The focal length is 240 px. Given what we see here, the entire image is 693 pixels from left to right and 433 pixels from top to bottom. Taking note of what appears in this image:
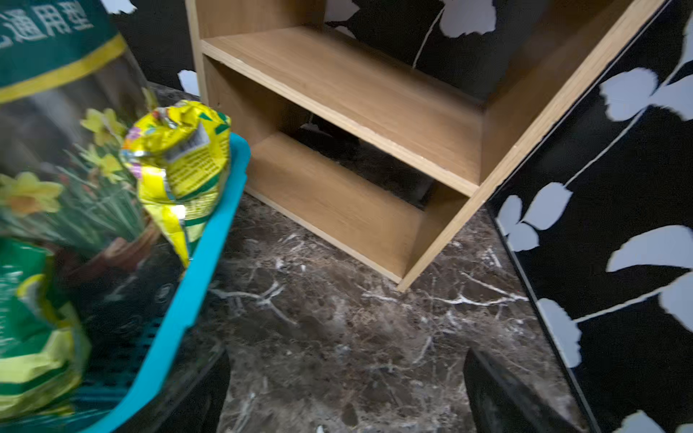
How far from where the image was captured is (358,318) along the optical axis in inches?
11.38

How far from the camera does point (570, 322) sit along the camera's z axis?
39.7cm

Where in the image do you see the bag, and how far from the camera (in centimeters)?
(179, 157), 15.5 centimeters

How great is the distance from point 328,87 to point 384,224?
19.8 centimetres

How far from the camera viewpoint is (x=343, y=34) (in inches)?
16.23

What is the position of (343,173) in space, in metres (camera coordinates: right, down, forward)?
(0.000, -0.081, 0.429)

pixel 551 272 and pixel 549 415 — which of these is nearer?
pixel 549 415

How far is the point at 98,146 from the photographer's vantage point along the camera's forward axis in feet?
0.487

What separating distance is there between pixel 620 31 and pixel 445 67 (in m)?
0.375

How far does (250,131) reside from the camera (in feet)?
1.244

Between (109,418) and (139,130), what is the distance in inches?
5.78

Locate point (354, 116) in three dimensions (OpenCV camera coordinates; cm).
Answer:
(1.0, -9.2, 22.5)

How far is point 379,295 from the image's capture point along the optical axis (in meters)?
0.315

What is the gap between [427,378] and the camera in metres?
0.265

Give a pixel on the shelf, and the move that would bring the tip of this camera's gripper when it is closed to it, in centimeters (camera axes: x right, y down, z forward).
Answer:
(356,98), offset (1.3, -17.1, 15.7)

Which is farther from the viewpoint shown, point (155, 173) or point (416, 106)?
point (416, 106)

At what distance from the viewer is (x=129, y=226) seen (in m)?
0.167

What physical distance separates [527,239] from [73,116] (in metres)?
0.657

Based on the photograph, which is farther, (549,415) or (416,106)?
(416,106)
